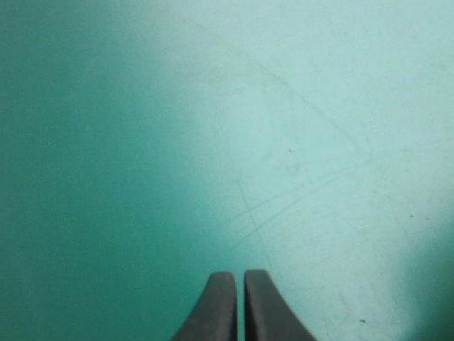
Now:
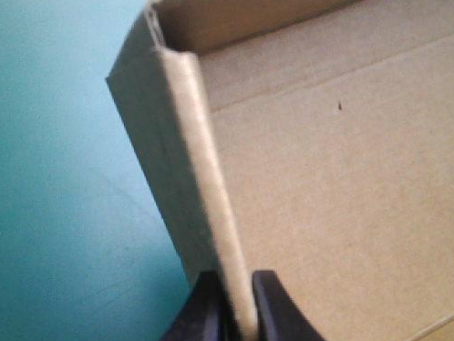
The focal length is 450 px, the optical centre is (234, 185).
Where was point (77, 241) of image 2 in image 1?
[230, 141]
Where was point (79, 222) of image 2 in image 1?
[230, 119]
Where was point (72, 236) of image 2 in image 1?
[223, 135]
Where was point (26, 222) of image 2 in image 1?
[169, 119]
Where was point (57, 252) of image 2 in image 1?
[207, 154]
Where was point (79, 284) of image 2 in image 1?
[236, 193]
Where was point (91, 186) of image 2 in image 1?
[241, 73]
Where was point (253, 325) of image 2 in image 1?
moved
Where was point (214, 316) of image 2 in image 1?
on the gripper
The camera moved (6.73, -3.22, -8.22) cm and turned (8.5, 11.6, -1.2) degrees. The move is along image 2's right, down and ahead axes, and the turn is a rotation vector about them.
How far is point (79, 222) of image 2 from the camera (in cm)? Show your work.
Same point in image 1: (230, 119)
Lens distortion: small
Corrected for the turn = (230, 119) rotated by (-8.5, -11.6, 1.2) degrees = (139, 185)
Parallax in x = 139 - 79 = 60 px
Pixels from centre = 139 - 234 = -95 px
Depth = (focal length * move right - pixels from centre * move ahead) / parallax = (450 * 6.73 - (-95) * (-8.22)) / 60 = (3028.5 - 780.9) / 60 = 2247.6 / 60 = 37.5 cm
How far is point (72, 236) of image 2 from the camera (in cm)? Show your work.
Same point in image 1: (223, 135)
Lens distortion: small
Corrected for the turn = (223, 135) rotated by (-8.5, -11.6, 1.2) degrees = (131, 201)
Parallax in x = 131 - 72 = 59 px
Pixels from centre = 131 - 234 = -103 px
Depth = (focal length * move right - pixels from centre * move ahead) / parallax = (450 * 6.73 - (-103) * (-8.22)) / 59 = (3028.5 - 846.66) / 59 = 2181.84 / 59 = 37.0 cm
